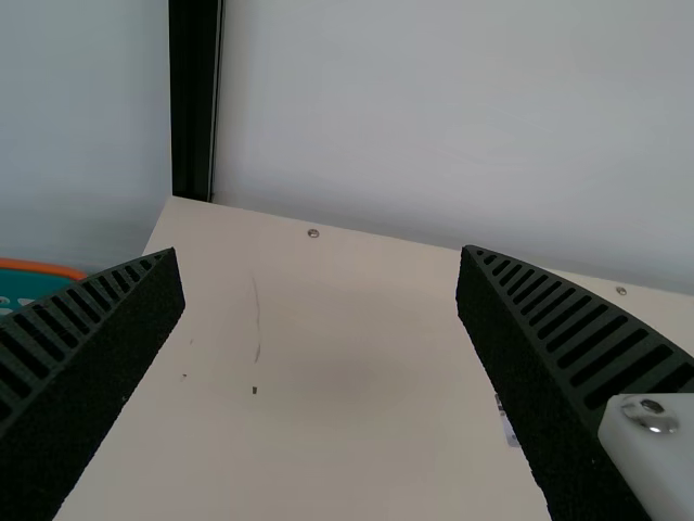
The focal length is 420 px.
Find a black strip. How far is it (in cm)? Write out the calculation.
Position in the image: (196, 22)
Opposite edges: (171, 100), (216, 100)
Size in pixels = 216 − 171 = 45 px
Actual size ≈ 4.3 cm
Depth = focal length × actual size ÷ size in pixels = 420 × 4.3 ÷ 45 = 40.1 cm
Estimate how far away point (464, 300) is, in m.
0.125
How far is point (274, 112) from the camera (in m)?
0.465
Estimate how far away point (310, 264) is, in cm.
47.1
